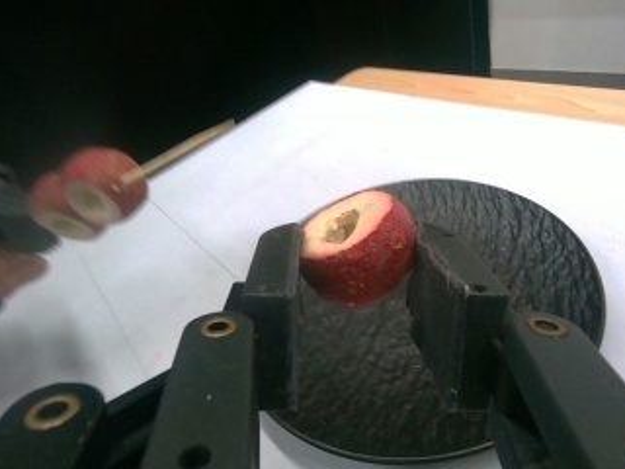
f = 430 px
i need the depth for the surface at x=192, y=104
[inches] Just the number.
39
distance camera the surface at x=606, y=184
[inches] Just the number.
12
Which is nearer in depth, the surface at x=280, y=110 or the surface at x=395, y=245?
surface at x=395, y=245
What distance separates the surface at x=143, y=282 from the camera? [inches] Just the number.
15
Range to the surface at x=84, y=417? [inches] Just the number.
2
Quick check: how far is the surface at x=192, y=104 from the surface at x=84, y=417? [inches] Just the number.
40
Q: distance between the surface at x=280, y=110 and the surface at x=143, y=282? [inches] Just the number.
12
